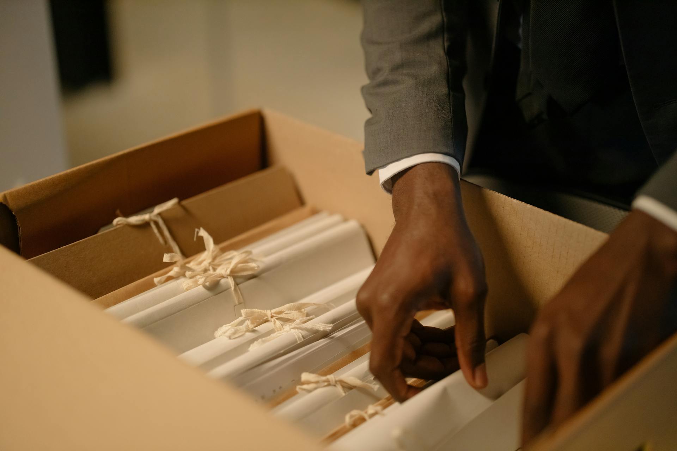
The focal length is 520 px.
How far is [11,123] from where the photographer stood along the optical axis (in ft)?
3.18

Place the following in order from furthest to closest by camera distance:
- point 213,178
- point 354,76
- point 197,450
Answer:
point 354,76 > point 213,178 > point 197,450

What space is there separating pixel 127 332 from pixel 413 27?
1.54 ft

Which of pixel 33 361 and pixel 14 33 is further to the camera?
pixel 14 33

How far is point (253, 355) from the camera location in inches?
20.8

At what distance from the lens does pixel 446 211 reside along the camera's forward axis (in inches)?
18.6

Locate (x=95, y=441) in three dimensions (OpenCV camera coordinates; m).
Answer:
(-0.16, 0.14, 0.34)

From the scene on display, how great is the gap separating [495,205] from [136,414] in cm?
38

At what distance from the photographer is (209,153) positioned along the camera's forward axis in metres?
0.80

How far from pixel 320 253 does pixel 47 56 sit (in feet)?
2.31

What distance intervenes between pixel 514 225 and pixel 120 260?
1.55ft

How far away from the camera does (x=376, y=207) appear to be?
0.73 m

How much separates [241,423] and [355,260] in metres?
0.43

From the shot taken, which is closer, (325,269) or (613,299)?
(613,299)

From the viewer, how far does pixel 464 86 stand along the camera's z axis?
80cm

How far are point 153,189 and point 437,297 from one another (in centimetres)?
48

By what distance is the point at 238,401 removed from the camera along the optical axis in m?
0.33

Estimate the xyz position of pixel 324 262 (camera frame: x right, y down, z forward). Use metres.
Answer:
(-0.02, 0.05, 0.70)

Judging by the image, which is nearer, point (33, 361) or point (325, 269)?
point (33, 361)

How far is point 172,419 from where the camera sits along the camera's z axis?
0.33 meters

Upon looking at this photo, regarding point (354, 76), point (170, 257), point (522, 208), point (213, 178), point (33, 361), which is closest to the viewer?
point (33, 361)

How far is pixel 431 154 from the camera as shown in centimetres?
53

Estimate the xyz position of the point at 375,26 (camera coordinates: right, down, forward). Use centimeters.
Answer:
(5, -25, 66)
